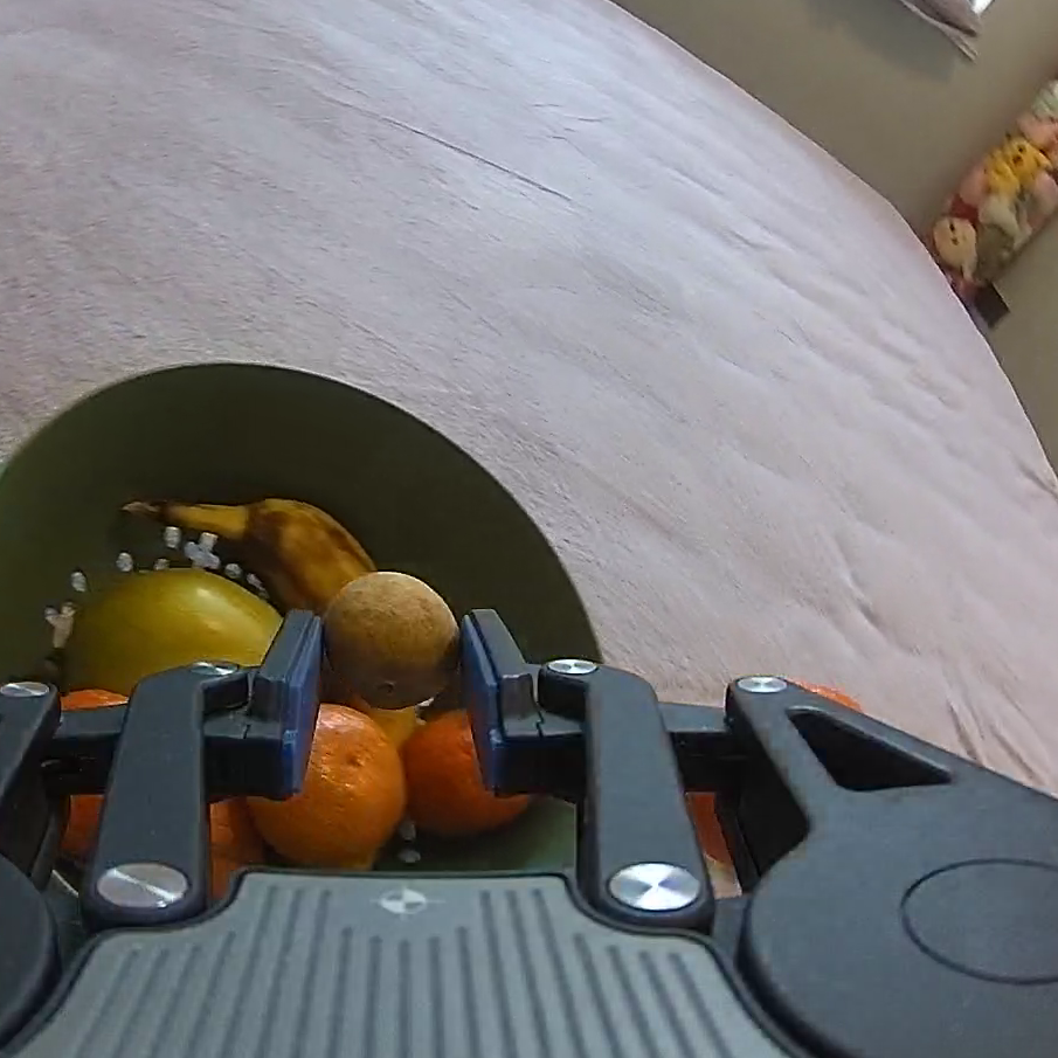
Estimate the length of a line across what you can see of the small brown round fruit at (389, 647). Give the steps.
Actual size: about 2.5 cm
Endpoints: (389, 572), (389, 710)
Size in the image = 710 - 572 = 138 px
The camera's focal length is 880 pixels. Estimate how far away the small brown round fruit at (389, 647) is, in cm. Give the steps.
Depth = focal length * actual size / size in the image = 880 * 2.5 / 138 = 15.9 cm
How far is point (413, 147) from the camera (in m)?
0.632
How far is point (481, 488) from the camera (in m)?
0.306
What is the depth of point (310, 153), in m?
0.553
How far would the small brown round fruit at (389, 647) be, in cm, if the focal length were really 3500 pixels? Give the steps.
Depth = focal length * actual size / size in the image = 3500 * 2.5 / 138 = 63.4 cm
